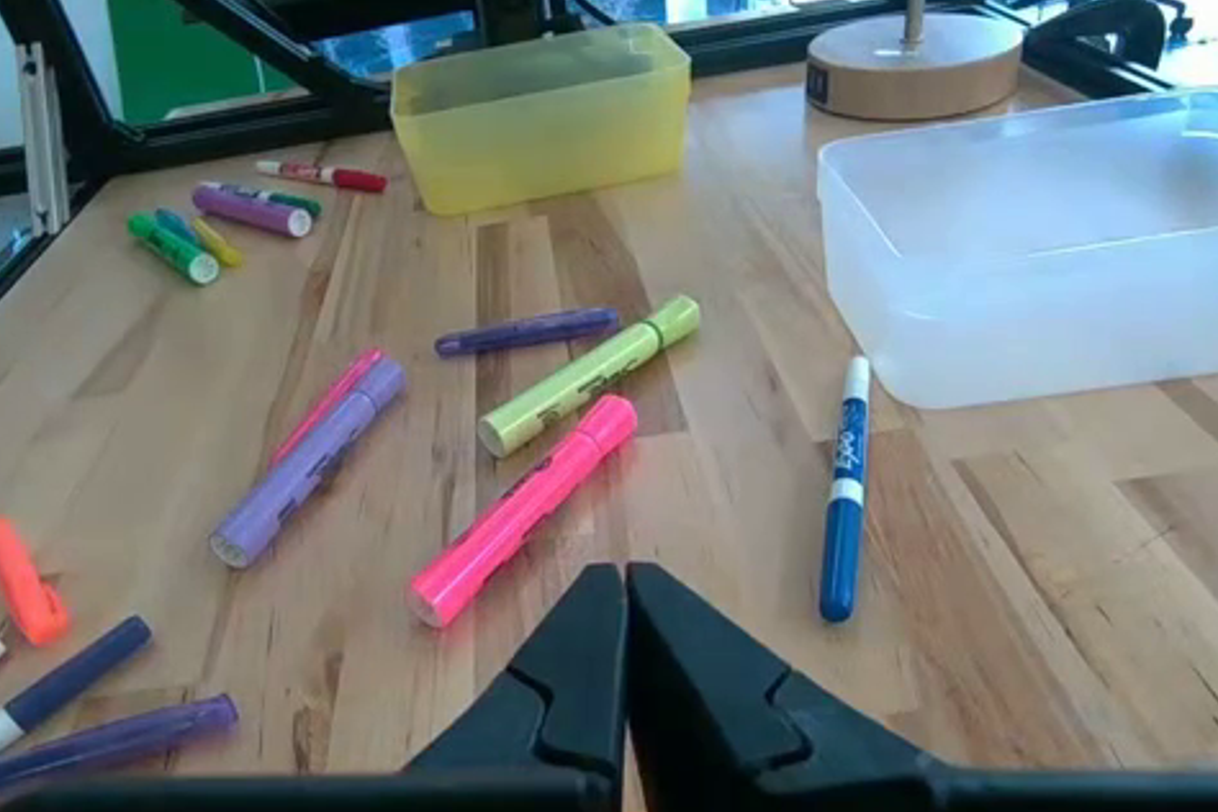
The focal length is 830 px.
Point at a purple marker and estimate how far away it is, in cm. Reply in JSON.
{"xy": [253, 525], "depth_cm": 30.7}
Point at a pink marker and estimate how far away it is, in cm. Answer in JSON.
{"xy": [445, 584], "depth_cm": 27.1}
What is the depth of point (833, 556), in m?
0.263
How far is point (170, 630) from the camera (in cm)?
29.2
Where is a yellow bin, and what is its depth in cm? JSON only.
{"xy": [530, 119], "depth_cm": 51.0}
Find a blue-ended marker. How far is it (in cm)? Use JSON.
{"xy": [838, 566], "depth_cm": 25.8}
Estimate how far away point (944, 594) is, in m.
0.258
